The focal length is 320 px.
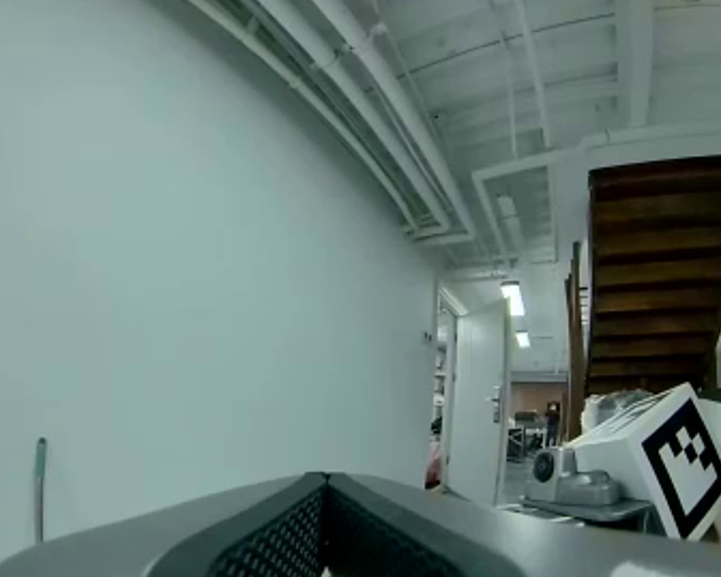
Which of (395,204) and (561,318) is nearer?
(395,204)

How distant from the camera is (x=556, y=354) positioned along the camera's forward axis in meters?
4.657

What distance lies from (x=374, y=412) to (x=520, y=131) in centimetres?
198.2

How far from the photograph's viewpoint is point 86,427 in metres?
0.609

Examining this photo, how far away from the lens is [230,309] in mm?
1083

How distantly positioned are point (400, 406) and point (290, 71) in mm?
2103

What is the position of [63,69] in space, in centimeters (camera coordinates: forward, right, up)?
(61.5, -82.4, 66.6)

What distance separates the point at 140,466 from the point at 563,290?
166.51 inches

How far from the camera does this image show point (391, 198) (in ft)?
8.131

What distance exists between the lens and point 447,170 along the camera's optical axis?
1922 millimetres

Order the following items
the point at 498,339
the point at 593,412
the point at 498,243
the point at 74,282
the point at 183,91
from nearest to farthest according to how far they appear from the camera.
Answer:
the point at 74,282
the point at 183,91
the point at 593,412
the point at 498,243
the point at 498,339

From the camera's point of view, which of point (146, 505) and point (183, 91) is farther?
point (183, 91)

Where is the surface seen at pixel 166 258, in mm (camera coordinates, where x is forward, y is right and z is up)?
(893, -594, 103)

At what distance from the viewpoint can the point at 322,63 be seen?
1.234m

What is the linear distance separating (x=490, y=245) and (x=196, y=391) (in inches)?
116.40

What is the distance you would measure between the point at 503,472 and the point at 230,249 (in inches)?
112.18

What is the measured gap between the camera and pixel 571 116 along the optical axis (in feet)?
5.606

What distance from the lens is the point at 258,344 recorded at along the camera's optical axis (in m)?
1.181

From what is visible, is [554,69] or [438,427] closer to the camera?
[554,69]

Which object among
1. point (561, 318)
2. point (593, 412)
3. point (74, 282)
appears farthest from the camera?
point (561, 318)

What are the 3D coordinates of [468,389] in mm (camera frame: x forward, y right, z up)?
(3331, 1181, -1065)

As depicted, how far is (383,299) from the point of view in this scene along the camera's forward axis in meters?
2.137

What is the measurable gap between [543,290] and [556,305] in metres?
0.420
